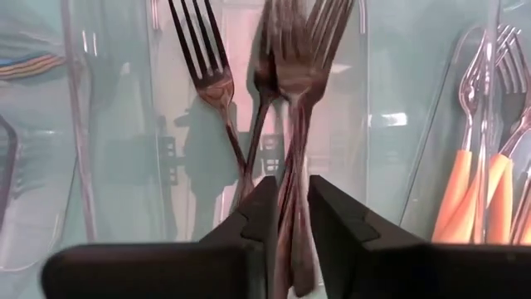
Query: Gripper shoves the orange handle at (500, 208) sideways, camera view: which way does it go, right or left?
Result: Right
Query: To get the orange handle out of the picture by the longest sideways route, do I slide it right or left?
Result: Left
